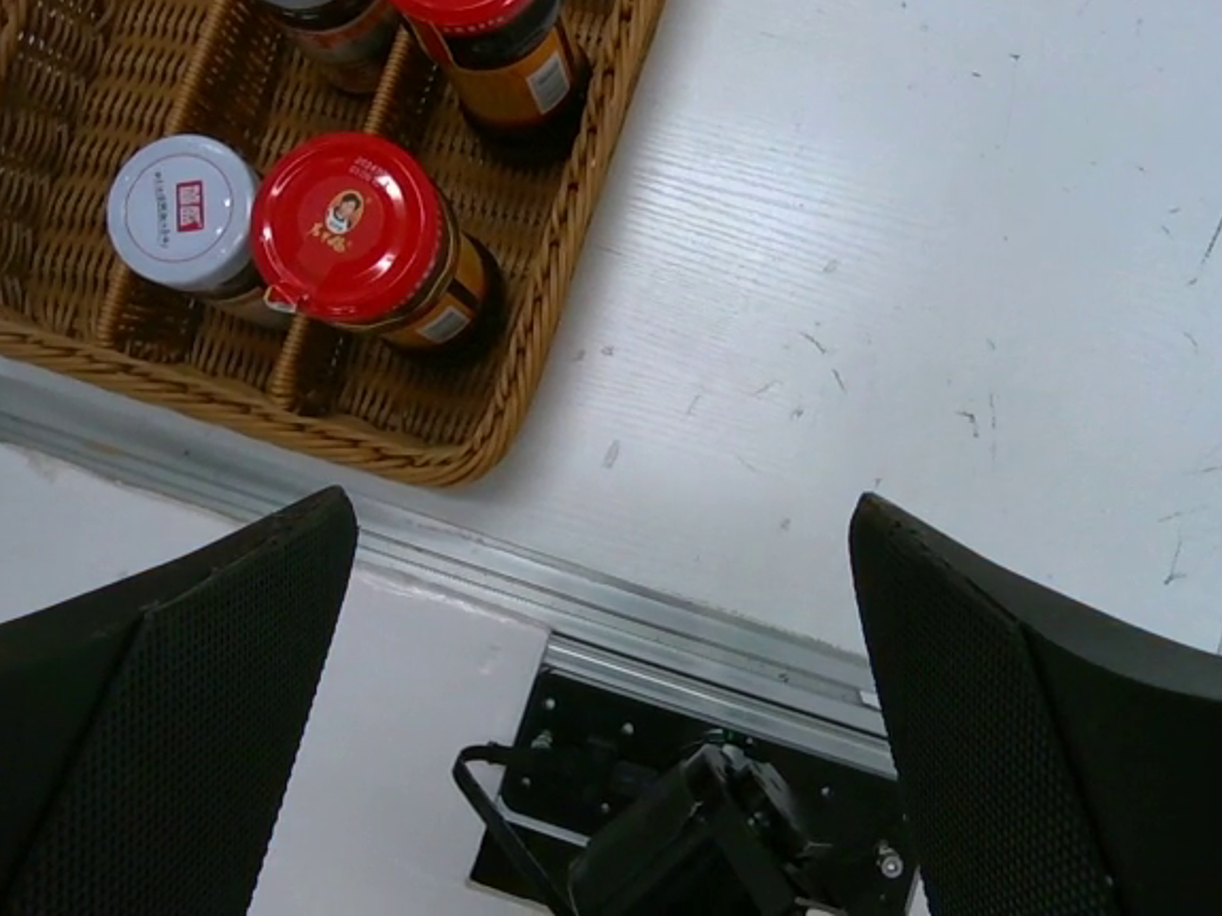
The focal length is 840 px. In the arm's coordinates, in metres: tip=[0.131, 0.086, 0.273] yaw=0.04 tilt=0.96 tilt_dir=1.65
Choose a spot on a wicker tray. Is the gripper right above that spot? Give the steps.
Wicker tray: pixel (120, 39)
Where the gripper would land: (648, 490)
Offset right in the image: about -0.278 m
Offset up in the image: about 0.232 m
Image right, in the arm's axes = (cos(yaw), sin(yaw)) = (cos(0.04), sin(0.04)) = (0.999, 0.040)
Image up, in the arm's axes = (-sin(yaw), cos(yaw)) = (-0.040, 0.999)
Move = offset right * image right + offset up * image up = -0.278 * (0.999, 0.040) + 0.232 * (-0.040, 0.999) = (-0.287, 0.221) m
Target = tip + move = (0.131, 0.086) + (-0.287, 0.221) = (-0.156, 0.307) m
Distance to move = sqrt((-0.287)^2 + 0.221^2) = 0.362 m
Lined up (within 0.02 m)? 0.362 >= 0.02, so no
